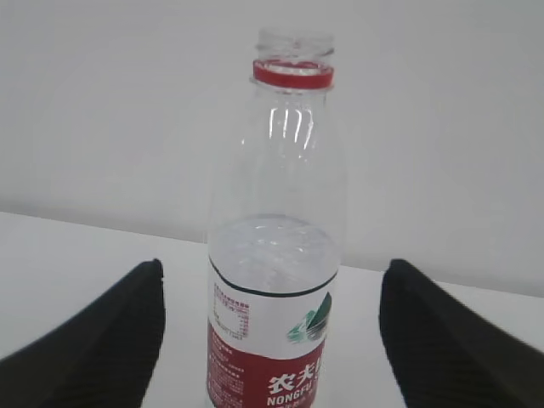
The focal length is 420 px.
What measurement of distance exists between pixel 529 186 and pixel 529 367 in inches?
13.41

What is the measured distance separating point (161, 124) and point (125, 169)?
64 millimetres

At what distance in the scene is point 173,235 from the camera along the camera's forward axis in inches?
17.17

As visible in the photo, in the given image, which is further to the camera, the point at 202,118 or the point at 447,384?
the point at 202,118

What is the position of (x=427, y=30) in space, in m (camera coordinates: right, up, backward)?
(0.115, 0.118, -0.314)

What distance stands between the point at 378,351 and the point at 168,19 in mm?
303

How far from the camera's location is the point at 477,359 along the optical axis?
2.82 inches

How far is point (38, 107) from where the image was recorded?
391 mm

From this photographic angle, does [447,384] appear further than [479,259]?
No

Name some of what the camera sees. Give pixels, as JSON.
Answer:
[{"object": "uncapped Nongfu Spring water bottle", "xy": [280, 256]}]

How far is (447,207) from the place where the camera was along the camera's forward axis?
0.378 meters

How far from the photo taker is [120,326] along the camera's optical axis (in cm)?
8.6

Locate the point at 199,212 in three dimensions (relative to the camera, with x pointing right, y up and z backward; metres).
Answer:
(-0.075, -0.025, -0.419)

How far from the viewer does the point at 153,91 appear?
368 mm

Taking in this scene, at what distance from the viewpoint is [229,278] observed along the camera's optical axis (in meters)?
0.180

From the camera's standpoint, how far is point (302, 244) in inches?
6.97

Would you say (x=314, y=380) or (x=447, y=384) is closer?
(x=447, y=384)

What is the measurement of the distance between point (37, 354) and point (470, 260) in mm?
399
